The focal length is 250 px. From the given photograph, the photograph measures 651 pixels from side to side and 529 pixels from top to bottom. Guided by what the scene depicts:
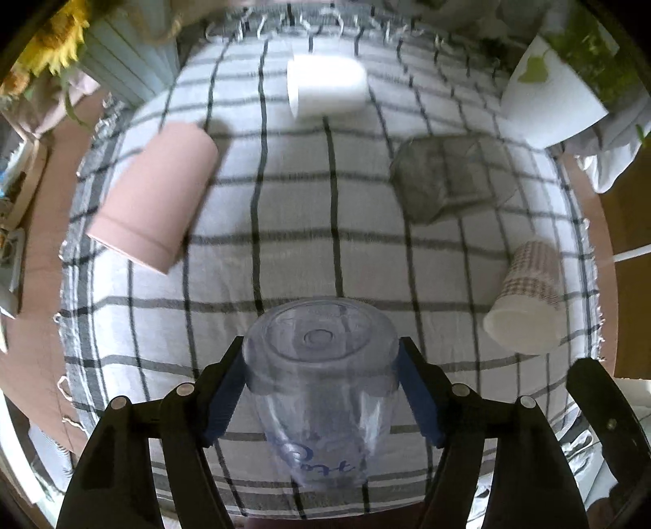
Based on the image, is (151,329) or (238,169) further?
(238,169)

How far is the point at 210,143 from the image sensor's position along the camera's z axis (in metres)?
0.154

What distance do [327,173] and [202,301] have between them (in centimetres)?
14.2

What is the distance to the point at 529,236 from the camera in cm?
20.4

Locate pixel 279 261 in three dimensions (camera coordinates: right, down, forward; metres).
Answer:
(-0.031, -0.011, 0.182)

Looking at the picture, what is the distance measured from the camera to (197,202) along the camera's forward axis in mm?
168

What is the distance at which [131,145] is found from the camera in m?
0.189

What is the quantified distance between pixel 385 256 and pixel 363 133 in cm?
12.0

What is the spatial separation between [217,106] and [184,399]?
0.869ft

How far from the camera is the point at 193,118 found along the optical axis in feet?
0.647

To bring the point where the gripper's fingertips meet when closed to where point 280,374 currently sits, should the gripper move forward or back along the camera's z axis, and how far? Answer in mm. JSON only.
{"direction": "back", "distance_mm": 41}

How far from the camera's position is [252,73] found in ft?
0.691

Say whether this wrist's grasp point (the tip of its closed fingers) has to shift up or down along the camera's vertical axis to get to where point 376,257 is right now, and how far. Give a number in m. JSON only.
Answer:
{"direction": "up", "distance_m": 0.049}

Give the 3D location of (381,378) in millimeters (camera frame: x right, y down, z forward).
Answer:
(24, 41, 93)

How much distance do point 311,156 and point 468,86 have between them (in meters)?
0.281

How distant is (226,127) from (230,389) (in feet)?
0.733

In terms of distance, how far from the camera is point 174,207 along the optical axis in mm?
141

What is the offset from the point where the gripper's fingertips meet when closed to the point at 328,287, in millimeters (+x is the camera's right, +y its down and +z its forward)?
(4, -27, 51)

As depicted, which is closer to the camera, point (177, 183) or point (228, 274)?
point (177, 183)

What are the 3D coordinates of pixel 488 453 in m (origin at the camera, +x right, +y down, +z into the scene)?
(0.171, 0.183, 0.166)

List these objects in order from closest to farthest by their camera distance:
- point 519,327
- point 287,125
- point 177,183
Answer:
point 177,183, point 519,327, point 287,125

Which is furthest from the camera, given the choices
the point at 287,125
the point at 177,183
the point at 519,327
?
the point at 287,125

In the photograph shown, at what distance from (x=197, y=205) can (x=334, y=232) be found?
0.378 ft

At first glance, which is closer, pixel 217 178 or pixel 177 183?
pixel 177 183

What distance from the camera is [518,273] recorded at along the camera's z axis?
0.158 m

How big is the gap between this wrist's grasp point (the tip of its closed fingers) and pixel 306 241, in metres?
0.083

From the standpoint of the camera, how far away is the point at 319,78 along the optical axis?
0.150 meters
